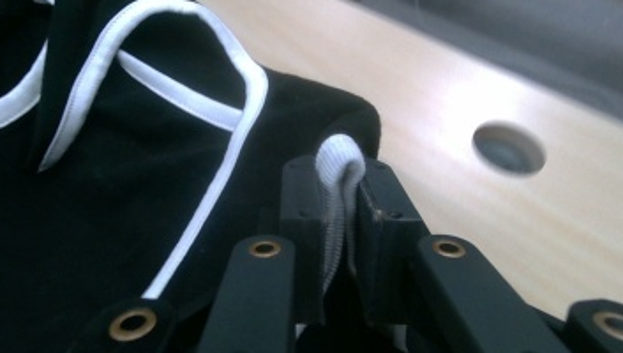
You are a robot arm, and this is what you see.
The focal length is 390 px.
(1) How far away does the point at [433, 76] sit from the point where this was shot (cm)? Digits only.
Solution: 32.0
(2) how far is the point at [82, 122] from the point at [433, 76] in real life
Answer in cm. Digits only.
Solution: 26.1
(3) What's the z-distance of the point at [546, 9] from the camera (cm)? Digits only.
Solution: 188.2
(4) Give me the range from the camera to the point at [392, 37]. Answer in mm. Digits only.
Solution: 349
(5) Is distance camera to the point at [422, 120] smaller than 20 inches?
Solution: yes
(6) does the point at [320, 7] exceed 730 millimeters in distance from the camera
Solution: no
